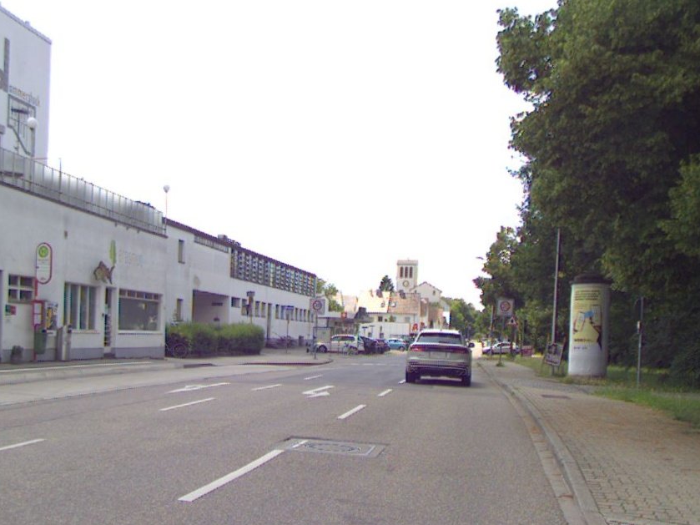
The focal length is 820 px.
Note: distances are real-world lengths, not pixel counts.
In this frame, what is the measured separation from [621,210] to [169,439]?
1056 centimetres

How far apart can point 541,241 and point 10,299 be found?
81.0 ft

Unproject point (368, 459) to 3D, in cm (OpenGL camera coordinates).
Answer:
(18, -203, -872)

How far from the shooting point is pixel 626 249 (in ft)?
52.5

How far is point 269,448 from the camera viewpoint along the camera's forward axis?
891 cm

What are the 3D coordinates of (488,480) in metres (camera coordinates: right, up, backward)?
(1.33, -2.03, -7.99)

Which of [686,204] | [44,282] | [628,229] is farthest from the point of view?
[44,282]

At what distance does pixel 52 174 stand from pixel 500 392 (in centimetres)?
1593

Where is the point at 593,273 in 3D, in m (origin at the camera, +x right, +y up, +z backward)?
(9.55, -0.50, -34.08)

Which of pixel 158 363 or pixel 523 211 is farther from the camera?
pixel 523 211

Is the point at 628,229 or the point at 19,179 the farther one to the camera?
the point at 19,179

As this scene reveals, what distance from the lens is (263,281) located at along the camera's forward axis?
232 ft

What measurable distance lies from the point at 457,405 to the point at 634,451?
228 inches

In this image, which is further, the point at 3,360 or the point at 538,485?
the point at 3,360

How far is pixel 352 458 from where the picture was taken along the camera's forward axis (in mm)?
8702

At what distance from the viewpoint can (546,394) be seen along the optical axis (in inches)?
685

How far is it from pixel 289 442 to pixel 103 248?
21881mm

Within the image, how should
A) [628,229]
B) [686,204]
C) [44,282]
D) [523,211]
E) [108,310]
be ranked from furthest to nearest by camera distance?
[523,211] → [108,310] → [44,282] → [628,229] → [686,204]

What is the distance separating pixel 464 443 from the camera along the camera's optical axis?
10.2m

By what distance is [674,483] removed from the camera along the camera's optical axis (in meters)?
7.94

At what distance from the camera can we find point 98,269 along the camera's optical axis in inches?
1120

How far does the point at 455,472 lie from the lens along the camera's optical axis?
818cm

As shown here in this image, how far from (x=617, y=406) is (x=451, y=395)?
137 inches
